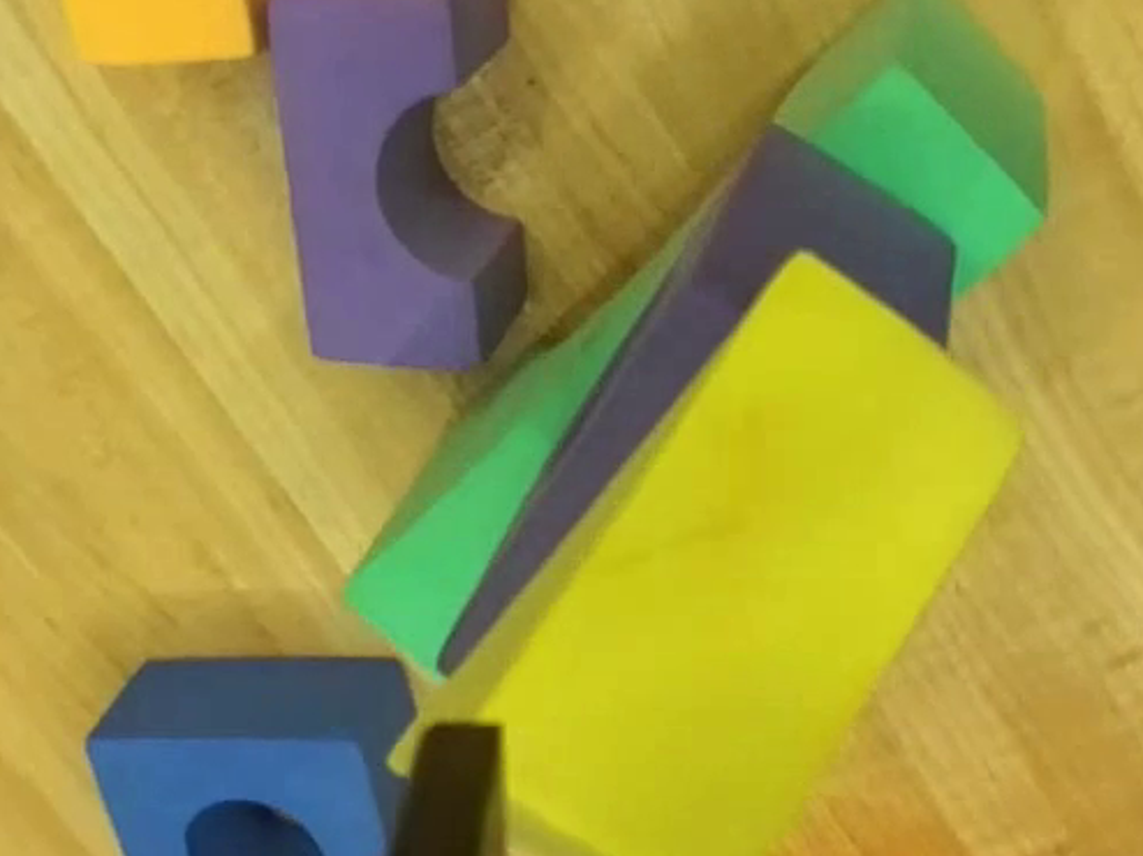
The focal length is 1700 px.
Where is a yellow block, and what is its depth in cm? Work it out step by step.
Position in the image: (669, 674)
Edges: (553, 854), (891, 312)
Size in the image = √((891 − 553)² + (854 − 312)²) = 639 px
Physical size ≈ 7.6 cm
Depth = focal length × physical size / size in the image = 1700 × 7.6 / 639 = 20.2 cm
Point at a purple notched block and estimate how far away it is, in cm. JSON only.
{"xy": [392, 15], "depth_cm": 31.6}
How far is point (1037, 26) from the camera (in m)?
0.333
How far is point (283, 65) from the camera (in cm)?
32.5
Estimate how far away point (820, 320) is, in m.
0.203
